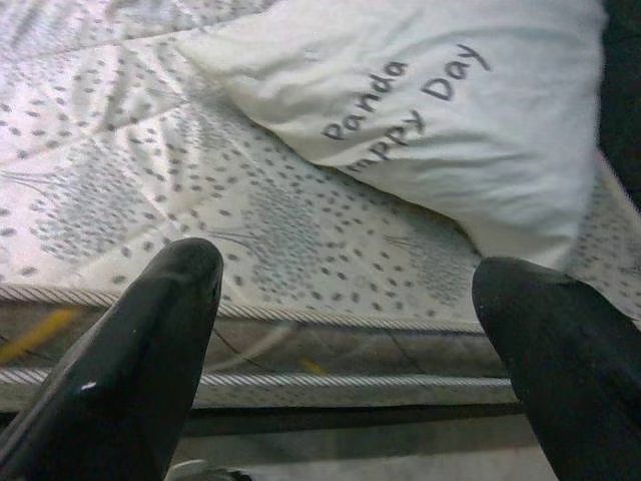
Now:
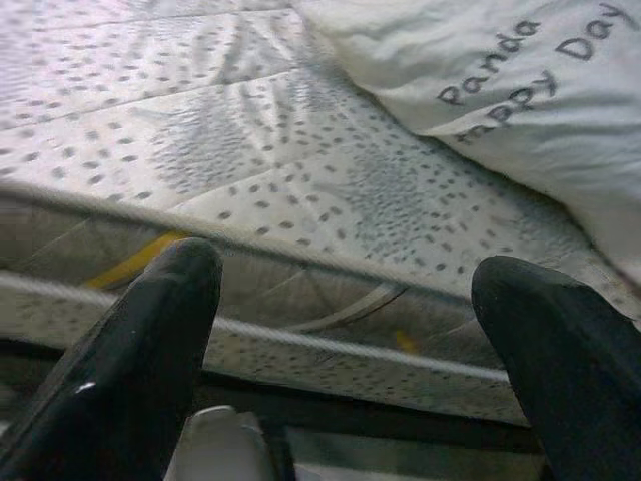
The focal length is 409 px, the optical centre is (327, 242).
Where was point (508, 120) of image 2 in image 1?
[387, 155]
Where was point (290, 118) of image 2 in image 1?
[183, 162]
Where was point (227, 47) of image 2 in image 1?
[110, 86]
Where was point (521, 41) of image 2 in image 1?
[391, 82]
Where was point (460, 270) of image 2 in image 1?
[355, 298]
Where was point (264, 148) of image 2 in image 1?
[157, 200]
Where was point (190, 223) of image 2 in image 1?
[83, 295]
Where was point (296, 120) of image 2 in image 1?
[189, 163]
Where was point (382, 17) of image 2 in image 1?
[262, 57]
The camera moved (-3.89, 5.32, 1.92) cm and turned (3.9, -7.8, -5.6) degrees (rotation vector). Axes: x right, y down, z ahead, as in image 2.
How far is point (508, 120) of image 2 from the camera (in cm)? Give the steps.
Same point in image 1: (387, 155)
Lens distortion: small
With the camera's turn undone = (387, 155) rotated by (-3.9, 7.8, 5.6) degrees = (451, 191)
Parallax in y = 191 − 120 = 71 px
Pixels from centre = 191 − 242 = -51 px
Depth = (focal length × move down − pixels from centre × move ahead) ÷ parallax = (409 × 5.32 − (-51) × 1.92) ÷ 71 = (2175.88 − (-97.92)) ÷ 71 = 2273.8 ÷ 71 = 32.0 cm
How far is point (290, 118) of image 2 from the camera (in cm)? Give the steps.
Same point in image 1: (183, 162)
Lens distortion: small
With the camera's turn undone = (183, 162) rotated by (-3.9, 7.8, 5.6) degrees = (251, 183)
Parallax in y = 183 − 118 = 65 px
Pixels from centre = 183 − 242 = -59 px
Depth = (focal length × move down − pixels from centre × move ahead) ÷ parallax = (409 × 5.32 − (-59) × 1.92) ÷ 65 = (2175.88 − (-113.28)) ÷ 65 = 2289.16 ÷ 65 = 35.2 cm
